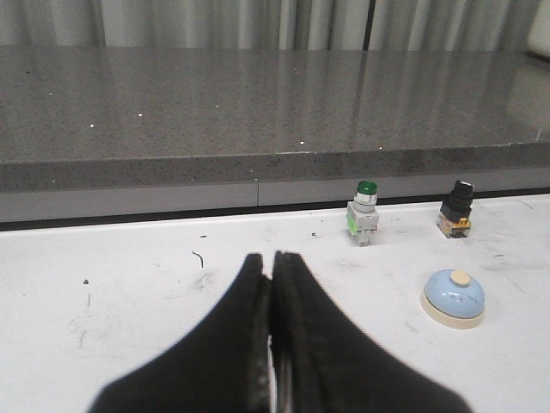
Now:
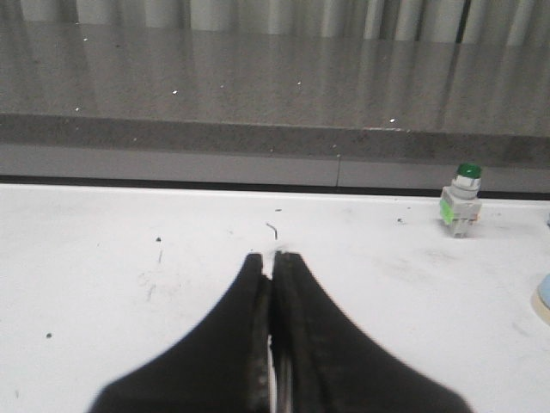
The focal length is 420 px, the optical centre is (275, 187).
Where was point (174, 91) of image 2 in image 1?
[92, 125]
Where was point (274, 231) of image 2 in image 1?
[200, 259]
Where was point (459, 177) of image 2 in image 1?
[359, 194]
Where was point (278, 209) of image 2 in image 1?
[203, 235]
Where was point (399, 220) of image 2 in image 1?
[313, 234]
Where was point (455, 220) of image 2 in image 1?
[358, 231]
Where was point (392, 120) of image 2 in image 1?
[302, 142]
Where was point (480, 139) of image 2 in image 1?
[377, 156]
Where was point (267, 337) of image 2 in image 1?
on the gripper
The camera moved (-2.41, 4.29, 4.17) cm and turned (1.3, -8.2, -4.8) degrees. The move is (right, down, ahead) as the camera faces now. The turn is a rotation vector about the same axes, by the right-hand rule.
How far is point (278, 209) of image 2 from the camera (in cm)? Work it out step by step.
Same point in image 1: (203, 235)
Lens distortion: small
With the camera's turn undone = (203, 235) rotated by (-1.3, 8.2, 4.8) degrees = (260, 240)
Parallax in y = 240 - 209 = 31 px
Pixels from centre = 240 - 187 = 53 px
Depth = (focal length × move down - pixels from centre × move ahead) / parallax = (420 × 4.29 - 53 × 4.17) / 31 = (1801.8 - 221.01) / 31 = 1580.79 / 31 = 51.0 cm
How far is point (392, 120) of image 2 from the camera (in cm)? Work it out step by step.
Same point in image 1: (302, 142)
Lens distortion: small
With the camera's turn undone = (302, 142) rotated by (-1.3, 8.2, 4.8) degrees = (367, 156)
Parallax in y = 156 - 120 = 36 px
Pixels from centre = 156 - 187 = -31 px
Depth = (focal length × move down - pixels from centre × move ahead) / parallax = (420 × 4.29 - (-31) × 4.17) / 36 = (1801.8 - (-129.27)) / 36 = 1931.07 / 36 = 53.6 cm
